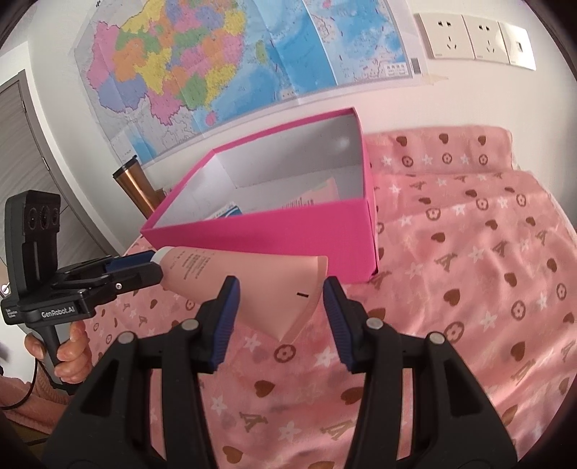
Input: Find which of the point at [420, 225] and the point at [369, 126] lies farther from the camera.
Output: The point at [369, 126].
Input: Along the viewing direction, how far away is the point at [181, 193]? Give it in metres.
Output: 0.349 m.
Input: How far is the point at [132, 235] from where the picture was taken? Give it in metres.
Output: 1.111 m.
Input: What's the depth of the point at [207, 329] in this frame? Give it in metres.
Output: 0.074 m.
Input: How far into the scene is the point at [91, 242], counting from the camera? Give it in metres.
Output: 1.068 m.
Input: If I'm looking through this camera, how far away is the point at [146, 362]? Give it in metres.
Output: 0.060 m.
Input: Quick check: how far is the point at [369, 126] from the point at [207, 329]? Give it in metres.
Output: 0.391 m.
